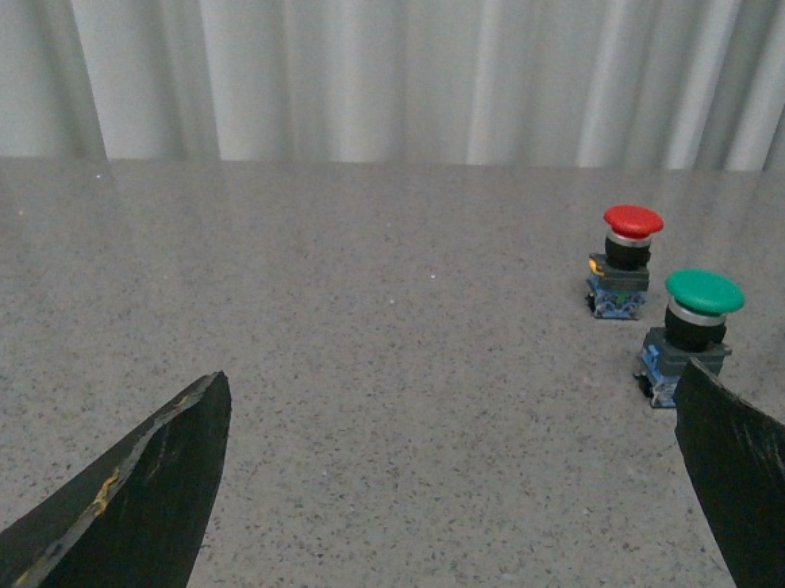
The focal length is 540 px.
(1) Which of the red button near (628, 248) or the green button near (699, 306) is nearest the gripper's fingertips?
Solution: the green button
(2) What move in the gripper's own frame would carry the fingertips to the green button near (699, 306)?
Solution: right 5.9 inches; down 3.4 inches; forward 6.1 inches
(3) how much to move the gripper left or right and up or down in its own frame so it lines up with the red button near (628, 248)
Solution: right 5.9 inches; down 3.9 inches
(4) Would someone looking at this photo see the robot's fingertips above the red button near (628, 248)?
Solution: no
